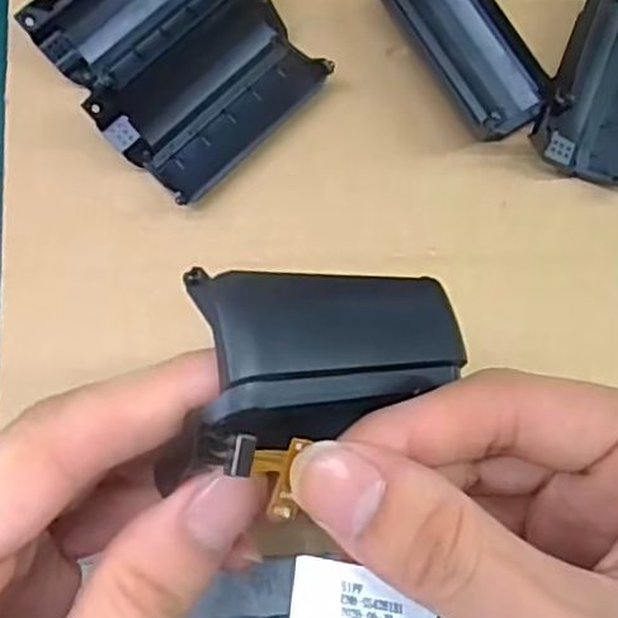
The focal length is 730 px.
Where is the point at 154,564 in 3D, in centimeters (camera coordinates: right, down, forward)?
(-2.9, 4.8, 14.0)

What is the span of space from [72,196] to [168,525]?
147 mm

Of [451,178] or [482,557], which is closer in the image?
[482,557]

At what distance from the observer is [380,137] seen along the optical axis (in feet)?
0.840

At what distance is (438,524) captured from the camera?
13.2 cm

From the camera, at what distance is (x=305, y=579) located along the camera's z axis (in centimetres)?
14.3

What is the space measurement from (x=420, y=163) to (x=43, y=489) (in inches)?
6.90

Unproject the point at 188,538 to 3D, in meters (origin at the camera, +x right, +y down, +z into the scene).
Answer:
(-0.023, 0.044, 0.144)

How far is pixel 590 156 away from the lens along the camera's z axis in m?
0.257

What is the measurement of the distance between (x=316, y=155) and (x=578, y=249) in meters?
0.099

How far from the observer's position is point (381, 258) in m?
0.252

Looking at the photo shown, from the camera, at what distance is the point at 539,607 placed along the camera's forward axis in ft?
0.402

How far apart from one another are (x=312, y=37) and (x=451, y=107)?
0.055m

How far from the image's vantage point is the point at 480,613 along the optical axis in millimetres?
127

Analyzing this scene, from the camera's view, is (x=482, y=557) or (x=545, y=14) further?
(x=545, y=14)

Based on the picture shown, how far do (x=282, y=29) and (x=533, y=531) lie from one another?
0.605ft

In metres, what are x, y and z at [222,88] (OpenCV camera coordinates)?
(-0.030, -0.077, 0.257)

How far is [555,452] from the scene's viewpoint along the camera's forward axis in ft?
0.490

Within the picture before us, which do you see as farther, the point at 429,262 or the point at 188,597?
the point at 429,262

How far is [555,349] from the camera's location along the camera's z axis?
0.253 meters

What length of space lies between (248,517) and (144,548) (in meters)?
0.021
